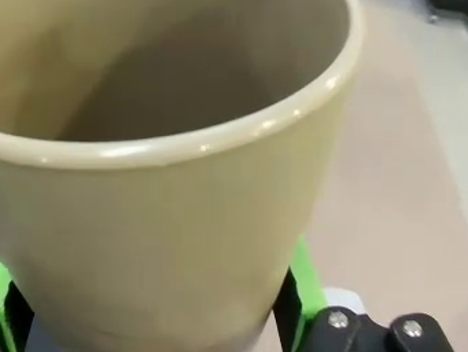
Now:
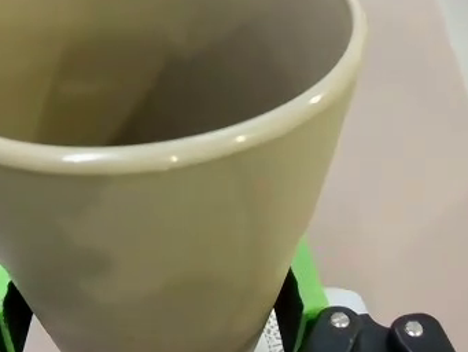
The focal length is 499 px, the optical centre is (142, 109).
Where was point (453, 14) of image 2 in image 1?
[384, 42]
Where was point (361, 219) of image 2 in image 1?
hidden
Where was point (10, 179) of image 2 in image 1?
on the gripper
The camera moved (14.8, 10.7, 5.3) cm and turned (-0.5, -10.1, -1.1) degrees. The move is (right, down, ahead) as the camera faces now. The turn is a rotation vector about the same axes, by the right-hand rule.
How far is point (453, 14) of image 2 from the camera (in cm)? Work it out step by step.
Same point in image 1: (384, 42)
Lens distortion: too large to triangulate
Depth ~ 186.5 cm
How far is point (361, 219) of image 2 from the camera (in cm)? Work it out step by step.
Same point in image 1: hidden, so can't triangulate
Depth ~ 22.5 cm
